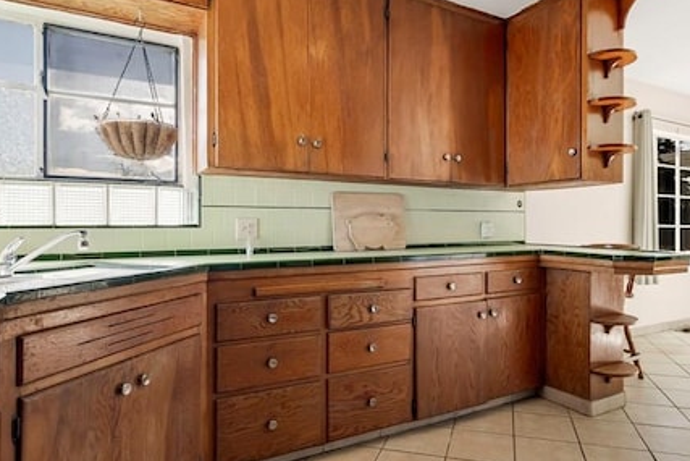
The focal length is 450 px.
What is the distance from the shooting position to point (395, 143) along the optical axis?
8.32ft

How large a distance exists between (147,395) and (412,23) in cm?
230

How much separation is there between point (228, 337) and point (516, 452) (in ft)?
4.78

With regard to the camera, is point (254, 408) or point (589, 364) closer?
point (254, 408)

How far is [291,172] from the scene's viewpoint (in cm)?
229

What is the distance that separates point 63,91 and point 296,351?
5.29 feet

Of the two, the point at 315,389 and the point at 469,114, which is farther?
the point at 469,114

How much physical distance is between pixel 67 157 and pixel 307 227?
1.21 metres

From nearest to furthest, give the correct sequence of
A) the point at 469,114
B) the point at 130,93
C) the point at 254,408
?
the point at 254,408 → the point at 130,93 → the point at 469,114

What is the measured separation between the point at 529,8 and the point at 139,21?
2.24 meters

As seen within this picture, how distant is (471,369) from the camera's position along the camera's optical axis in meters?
2.47

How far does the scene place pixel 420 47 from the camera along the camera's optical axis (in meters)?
2.60

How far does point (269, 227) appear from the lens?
252 cm

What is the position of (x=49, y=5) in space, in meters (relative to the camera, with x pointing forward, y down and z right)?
(2.04, -0.98, -1.28)

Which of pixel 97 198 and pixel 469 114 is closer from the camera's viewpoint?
pixel 97 198

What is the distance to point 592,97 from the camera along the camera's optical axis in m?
2.45

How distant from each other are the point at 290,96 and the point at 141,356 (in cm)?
136

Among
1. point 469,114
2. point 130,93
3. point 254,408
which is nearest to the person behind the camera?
point 254,408

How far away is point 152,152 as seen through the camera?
6.55ft

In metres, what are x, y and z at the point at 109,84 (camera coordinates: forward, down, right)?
(2.28, -0.71, -1.14)

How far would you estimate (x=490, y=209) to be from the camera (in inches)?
128

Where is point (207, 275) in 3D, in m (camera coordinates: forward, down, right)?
(1.86, 0.18, -0.55)

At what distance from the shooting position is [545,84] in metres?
2.65
